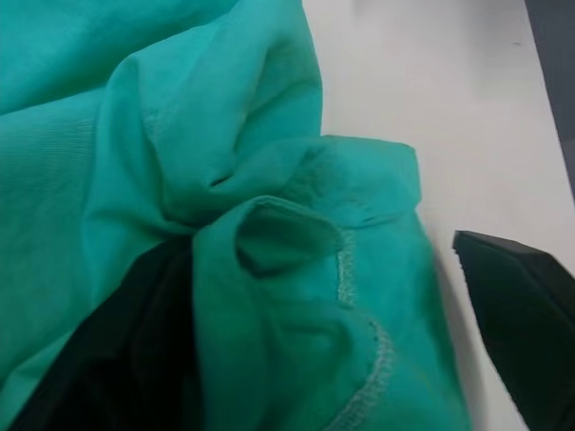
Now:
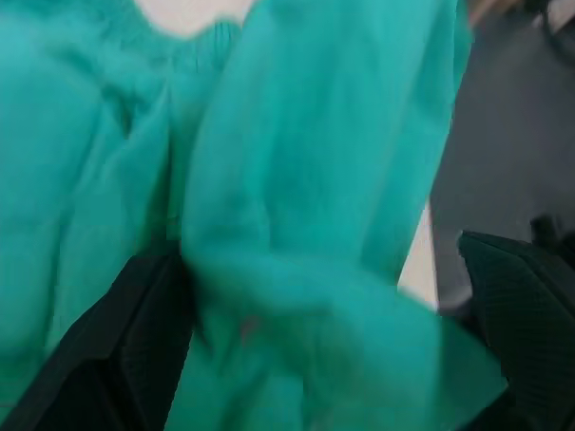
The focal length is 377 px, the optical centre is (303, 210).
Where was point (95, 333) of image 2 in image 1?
on the gripper
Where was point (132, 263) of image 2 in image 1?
on the gripper
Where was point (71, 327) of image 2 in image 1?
on the gripper
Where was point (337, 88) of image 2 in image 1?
out of view
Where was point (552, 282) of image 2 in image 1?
on the gripper
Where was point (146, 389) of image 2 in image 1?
on the gripper
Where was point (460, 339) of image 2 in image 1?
moved
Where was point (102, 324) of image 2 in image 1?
on the gripper
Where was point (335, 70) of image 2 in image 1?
out of view
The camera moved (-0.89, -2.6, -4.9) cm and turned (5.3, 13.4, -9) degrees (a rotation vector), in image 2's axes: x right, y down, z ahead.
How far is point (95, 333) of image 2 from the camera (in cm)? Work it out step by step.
In image 1: it moves with the camera, so can't triangulate
Estimated depth: about 6.0 cm
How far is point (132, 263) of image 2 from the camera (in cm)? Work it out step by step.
In image 1: it moves with the camera, so can't triangulate
Estimated depth: about 7.4 cm
